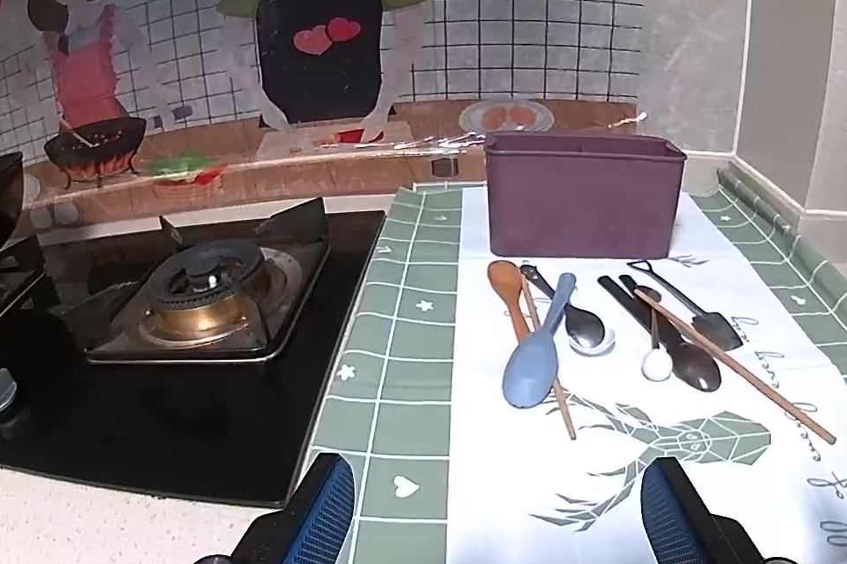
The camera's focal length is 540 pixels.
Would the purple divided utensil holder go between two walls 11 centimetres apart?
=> No
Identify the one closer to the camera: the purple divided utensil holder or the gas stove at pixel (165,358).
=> The gas stove
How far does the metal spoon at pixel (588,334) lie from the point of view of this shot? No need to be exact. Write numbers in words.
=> Forty-one centimetres
